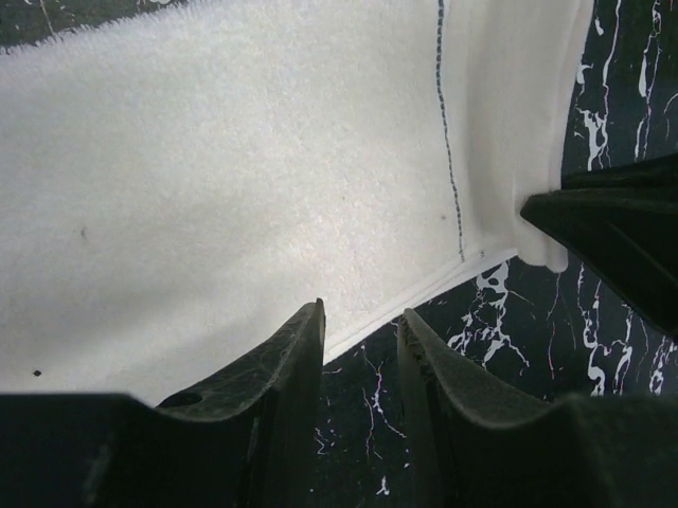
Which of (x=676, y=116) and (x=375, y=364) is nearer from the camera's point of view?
(x=375, y=364)

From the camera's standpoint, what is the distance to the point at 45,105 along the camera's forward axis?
0.487 feet

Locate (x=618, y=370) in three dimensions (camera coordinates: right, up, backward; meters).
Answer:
(0.253, -0.106, -0.397)

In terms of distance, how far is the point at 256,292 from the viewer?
0.643ft

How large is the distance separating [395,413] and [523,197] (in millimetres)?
147

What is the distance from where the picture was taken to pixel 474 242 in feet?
0.83

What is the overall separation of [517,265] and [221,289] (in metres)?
0.19

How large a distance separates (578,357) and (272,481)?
35.8 centimetres

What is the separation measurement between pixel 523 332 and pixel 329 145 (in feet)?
0.67

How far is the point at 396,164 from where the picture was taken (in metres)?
0.21

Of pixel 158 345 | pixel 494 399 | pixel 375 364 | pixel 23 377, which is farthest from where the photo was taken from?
pixel 375 364

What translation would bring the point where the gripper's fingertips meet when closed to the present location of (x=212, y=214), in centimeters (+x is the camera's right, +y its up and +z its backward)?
(-5.5, 3.5, -3.0)

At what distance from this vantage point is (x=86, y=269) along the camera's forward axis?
16.4 cm

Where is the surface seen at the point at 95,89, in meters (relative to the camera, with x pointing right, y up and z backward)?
(-0.079, 0.054, -0.153)

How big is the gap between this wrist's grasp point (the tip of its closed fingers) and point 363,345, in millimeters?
102

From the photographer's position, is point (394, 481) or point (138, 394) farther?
point (394, 481)

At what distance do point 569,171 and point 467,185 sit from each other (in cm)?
10.0

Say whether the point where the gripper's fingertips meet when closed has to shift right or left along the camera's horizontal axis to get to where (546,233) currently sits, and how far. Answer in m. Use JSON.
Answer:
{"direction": "right", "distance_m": 0.087}

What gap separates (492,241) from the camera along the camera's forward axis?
258 millimetres

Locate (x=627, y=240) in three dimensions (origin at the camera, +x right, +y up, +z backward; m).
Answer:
(0.116, 0.005, -0.177)

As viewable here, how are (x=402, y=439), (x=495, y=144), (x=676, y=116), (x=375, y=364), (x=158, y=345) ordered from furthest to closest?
(x=676, y=116), (x=402, y=439), (x=375, y=364), (x=495, y=144), (x=158, y=345)

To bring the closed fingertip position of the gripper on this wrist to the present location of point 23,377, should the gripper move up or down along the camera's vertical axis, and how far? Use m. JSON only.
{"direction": "down", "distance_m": 0.022}

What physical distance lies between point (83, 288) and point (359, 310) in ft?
0.38

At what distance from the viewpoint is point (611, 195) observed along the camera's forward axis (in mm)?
174

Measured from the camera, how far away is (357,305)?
22.1 centimetres

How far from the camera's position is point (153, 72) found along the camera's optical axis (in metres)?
0.16

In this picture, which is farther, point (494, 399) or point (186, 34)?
point (186, 34)
